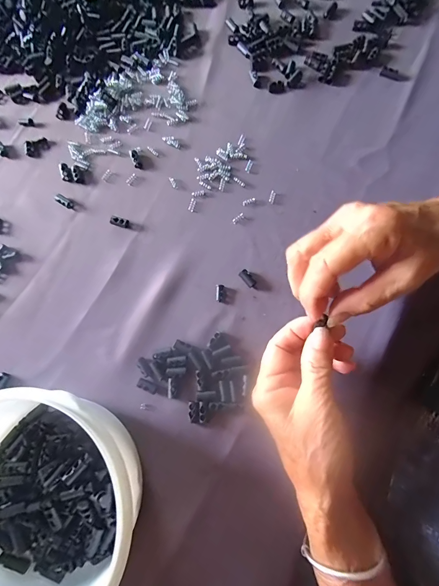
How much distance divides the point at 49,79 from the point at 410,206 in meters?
0.410

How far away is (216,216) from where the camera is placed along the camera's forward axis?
324 mm

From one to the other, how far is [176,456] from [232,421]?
0.191 ft

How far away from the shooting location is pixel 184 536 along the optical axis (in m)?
0.260

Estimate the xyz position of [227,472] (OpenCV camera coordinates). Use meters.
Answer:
(0.007, 0.156, 0.271)

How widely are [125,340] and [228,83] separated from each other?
0.308 m

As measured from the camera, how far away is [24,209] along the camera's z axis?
0.337 metres

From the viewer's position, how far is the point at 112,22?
14.75 inches

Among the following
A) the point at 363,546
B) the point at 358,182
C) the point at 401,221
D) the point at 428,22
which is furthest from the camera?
the point at 428,22

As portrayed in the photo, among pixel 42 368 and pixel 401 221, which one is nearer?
pixel 401 221

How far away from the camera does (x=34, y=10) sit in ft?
1.174

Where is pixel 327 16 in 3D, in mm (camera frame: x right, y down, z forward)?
(129, -328, 370)

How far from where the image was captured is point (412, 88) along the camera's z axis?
1.130 ft

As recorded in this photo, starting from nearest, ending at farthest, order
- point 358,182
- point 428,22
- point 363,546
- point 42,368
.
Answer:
point 363,546 → point 42,368 → point 358,182 → point 428,22

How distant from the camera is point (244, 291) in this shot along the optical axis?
30.3cm

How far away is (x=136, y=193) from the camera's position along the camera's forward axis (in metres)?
0.335

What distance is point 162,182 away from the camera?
336mm

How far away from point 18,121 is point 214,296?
1.020 feet

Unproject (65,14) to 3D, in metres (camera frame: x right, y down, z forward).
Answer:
(-0.180, -0.324, 0.363)

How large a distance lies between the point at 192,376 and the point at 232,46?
37.8cm

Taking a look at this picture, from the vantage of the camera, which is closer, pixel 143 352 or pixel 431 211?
pixel 431 211

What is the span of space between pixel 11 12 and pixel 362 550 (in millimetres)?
636

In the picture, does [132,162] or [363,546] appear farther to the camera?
[132,162]
